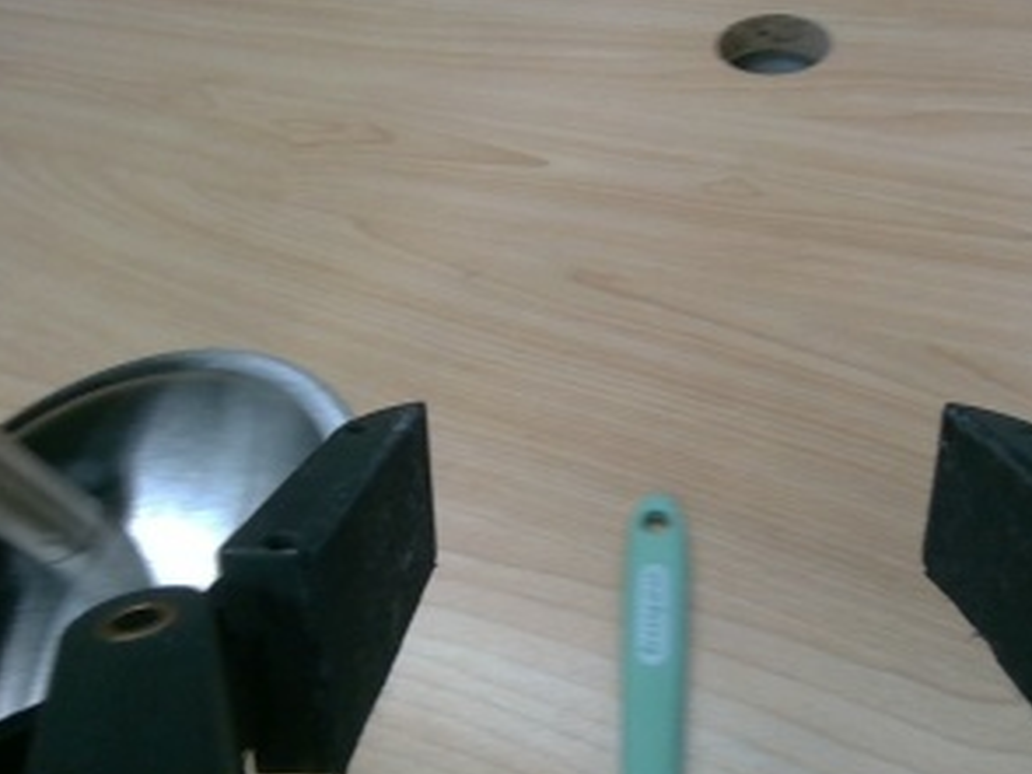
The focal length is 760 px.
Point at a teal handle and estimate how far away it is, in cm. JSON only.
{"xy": [659, 565], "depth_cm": 18.6}
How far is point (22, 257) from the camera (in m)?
0.294
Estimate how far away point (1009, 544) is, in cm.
8.4
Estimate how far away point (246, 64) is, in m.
0.367
